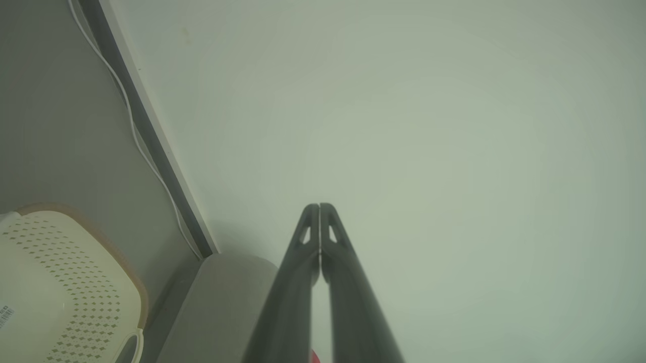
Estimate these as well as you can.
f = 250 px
From the camera, how far is point (x=68, y=101)? Report lengths in inches. Just the number.
18.4
Estimate the camera's range to point (x=83, y=348). Report lengths in inches. Just the number.
15.6
What is the depth value of point (x=525, y=317)? Report lengths in inches. Just the number.
40.2
